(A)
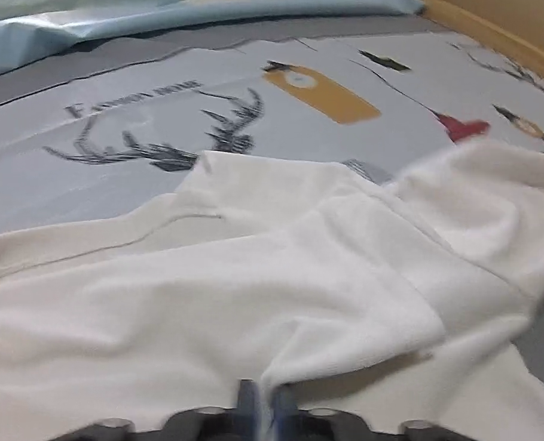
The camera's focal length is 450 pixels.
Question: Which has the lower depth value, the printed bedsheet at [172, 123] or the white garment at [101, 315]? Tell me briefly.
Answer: The white garment, I think.

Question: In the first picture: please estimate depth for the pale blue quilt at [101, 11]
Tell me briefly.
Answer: Estimated at 504mm.

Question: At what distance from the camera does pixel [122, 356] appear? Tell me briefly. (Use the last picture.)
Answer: It's about 152mm away.

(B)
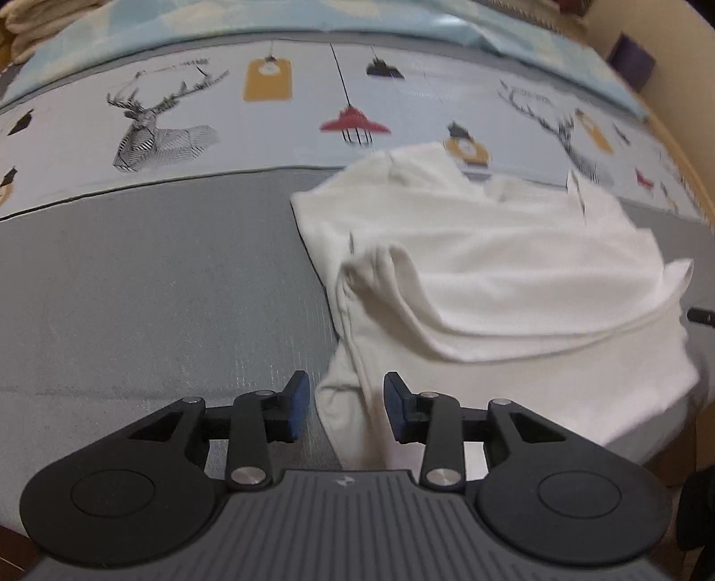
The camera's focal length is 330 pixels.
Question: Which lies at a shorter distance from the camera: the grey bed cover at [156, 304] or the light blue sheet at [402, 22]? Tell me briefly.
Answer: Pretty sure it's the grey bed cover.

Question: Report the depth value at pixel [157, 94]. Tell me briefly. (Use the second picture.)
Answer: Approximately 327mm.

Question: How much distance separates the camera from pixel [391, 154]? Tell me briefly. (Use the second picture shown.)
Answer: It's 298mm away.

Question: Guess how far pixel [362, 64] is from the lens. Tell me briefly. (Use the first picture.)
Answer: Somewhere near 486mm.

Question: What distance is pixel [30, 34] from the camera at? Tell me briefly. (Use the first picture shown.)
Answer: That's 398mm.

